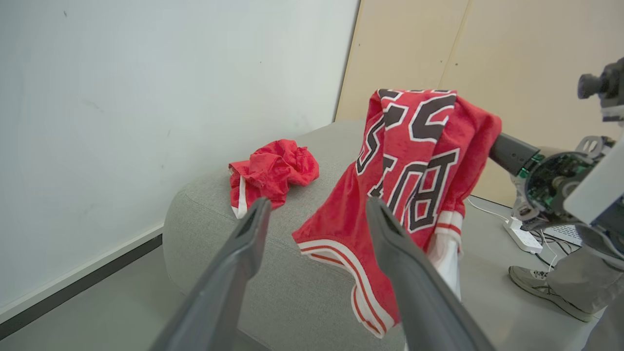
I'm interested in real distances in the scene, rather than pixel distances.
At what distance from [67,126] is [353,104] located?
1.373 metres

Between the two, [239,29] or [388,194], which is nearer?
[388,194]

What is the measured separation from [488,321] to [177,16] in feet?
3.892

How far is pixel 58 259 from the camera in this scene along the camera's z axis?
484 mm

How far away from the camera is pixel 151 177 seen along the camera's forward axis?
63.1 centimetres

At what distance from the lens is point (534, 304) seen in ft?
2.507

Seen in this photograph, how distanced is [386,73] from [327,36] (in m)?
0.401

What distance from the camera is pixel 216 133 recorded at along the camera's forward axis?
786 mm

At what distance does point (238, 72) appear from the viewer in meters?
0.772

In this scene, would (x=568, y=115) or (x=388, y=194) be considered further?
(x=568, y=115)

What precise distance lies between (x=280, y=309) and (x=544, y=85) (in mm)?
1472

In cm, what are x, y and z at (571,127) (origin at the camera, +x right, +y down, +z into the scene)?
(122.1, -27.7, 105.2)

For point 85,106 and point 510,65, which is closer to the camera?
point 85,106

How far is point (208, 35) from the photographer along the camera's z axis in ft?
2.074

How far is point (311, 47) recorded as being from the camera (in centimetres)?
111.2

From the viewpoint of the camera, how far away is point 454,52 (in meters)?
1.167

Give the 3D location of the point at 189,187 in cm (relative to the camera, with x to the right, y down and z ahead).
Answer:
(-24.4, 0.3, 46.5)

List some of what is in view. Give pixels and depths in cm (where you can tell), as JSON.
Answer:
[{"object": "power strip", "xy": [524, 236]}, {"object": "jersey", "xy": [414, 161], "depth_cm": 18.0}]
